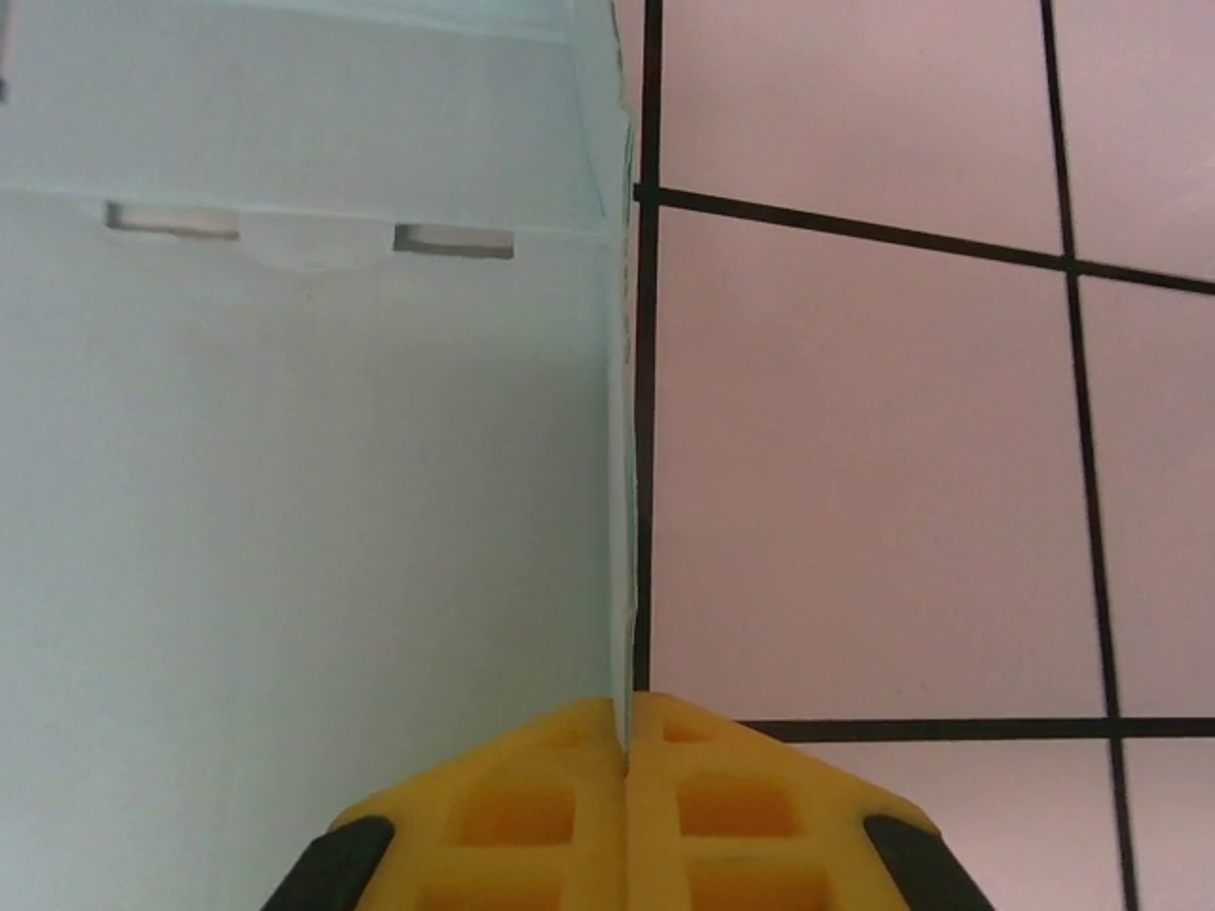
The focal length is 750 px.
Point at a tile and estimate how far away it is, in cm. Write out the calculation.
Pixel: (870, 539)
Endpoints: (877, 245), (877, 716)
Size in the image = 716 - 245 = 471 px
Physical size ≈ 9.5 cm
Distance from the camera = focal length × physical size / size in the image = 750 × 9.5 / 471 = 15.1 cm
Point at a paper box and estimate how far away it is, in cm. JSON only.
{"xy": [317, 545], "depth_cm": 11.9}
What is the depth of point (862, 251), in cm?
15.6
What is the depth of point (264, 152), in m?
0.128
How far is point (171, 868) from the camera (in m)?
0.107
